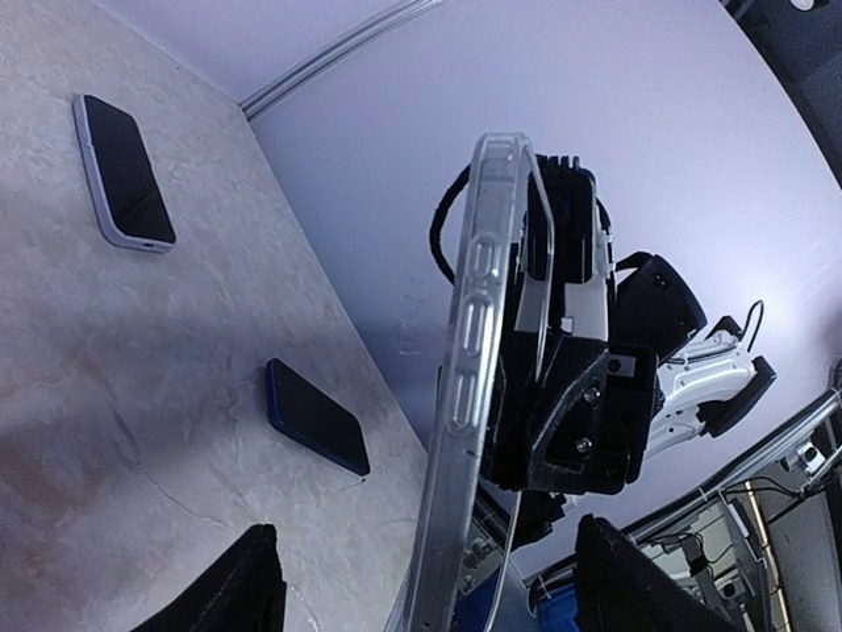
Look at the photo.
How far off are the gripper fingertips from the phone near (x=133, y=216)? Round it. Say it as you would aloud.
thirty-one centimetres
